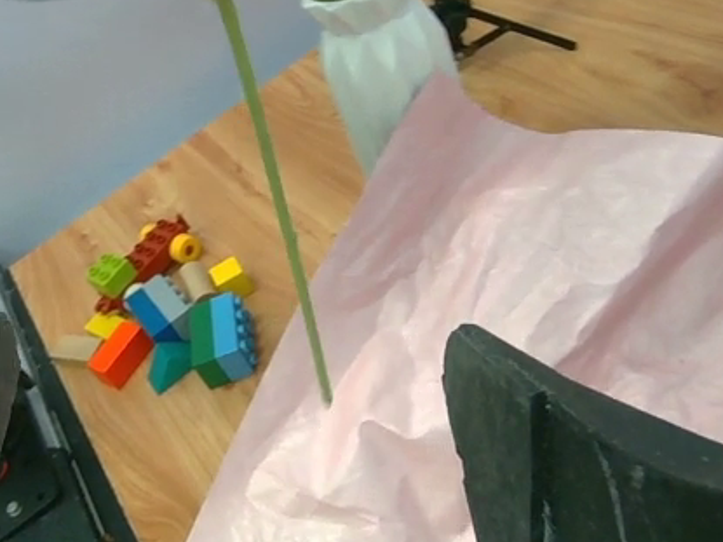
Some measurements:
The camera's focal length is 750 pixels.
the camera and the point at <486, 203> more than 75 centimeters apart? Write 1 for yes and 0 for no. 0
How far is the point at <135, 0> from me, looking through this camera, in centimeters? 78.7 centimeters
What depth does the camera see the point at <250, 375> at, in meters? 0.573 meters
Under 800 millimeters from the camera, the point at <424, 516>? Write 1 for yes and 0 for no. 1
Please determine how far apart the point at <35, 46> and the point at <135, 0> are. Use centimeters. 12.0 centimeters
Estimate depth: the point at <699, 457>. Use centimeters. 8.4 centimeters
